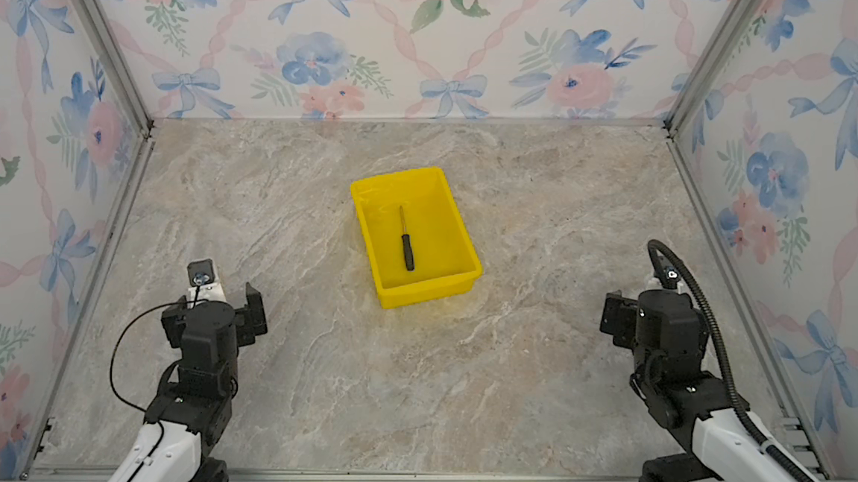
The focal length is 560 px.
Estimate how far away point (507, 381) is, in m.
0.875
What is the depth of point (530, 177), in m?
1.132
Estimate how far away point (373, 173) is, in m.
1.134
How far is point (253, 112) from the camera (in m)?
1.238
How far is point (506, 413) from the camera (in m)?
0.847
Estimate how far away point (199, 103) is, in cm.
122.5
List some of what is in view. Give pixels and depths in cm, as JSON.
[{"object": "black screwdriver", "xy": [406, 237], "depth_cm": 102.9}, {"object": "yellow plastic bin", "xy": [447, 261], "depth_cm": 98.8}]
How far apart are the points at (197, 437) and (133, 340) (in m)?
0.386
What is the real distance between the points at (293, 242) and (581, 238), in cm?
53.8
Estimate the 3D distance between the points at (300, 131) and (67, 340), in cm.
58.7
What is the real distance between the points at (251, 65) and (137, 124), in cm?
30.6
